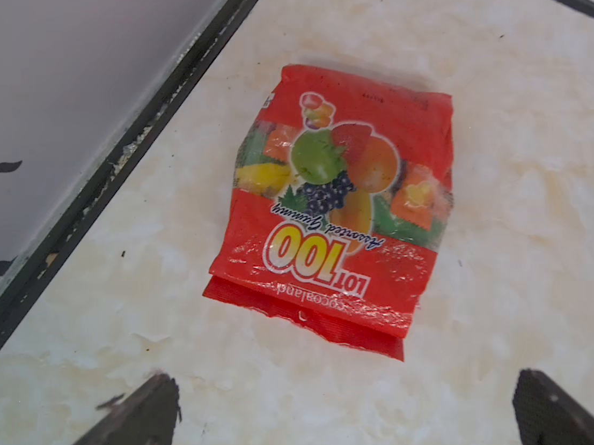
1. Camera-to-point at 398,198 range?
Approximately 23.2 cm.
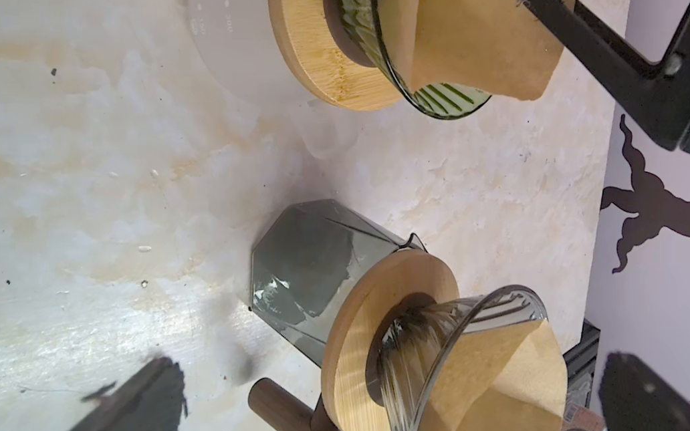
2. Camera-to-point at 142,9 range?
Approximately 23.3 cm.
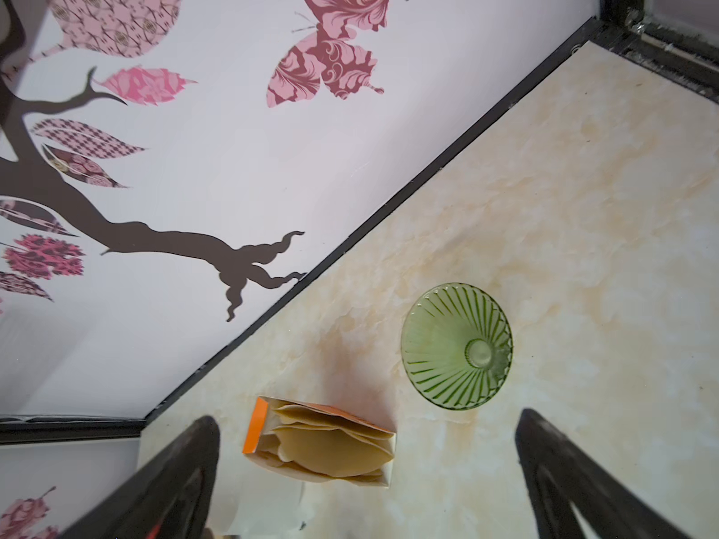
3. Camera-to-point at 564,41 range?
Approximately 36.7 cm.
